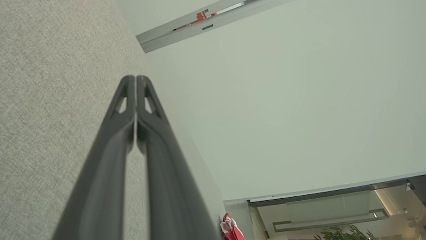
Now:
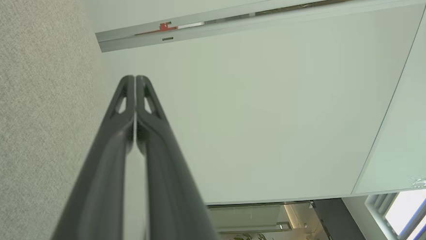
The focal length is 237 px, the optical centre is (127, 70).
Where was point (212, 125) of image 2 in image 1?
[274, 110]
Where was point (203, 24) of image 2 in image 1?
[243, 4]
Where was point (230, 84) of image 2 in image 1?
[285, 62]
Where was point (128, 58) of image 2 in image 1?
[170, 55]
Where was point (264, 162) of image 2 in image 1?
[341, 142]
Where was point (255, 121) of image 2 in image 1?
[323, 98]
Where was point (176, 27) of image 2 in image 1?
[215, 14]
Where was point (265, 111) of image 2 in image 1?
[332, 85]
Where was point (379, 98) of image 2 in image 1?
out of view
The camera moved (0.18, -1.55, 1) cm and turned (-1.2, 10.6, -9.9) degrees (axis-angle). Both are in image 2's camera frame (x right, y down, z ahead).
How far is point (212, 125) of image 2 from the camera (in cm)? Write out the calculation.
In image 1: (274, 110)
Lens distortion: small
Without the rotation = (274, 110) rotated by (1.2, -10.6, 9.9) degrees = (211, 121)
Shift in y = 121 - 125 = -4 px, too small to triangulate
Estimated depth: about 92.9 cm
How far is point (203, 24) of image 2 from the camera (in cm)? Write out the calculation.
In image 1: (243, 4)
Lens distortion: small
Without the rotation = (243, 4) rotated by (1.2, -10.6, 9.9) degrees = (202, 20)
Shift in y = 20 - 24 = -4 px, too small to triangulate
Estimated depth: about 72.2 cm
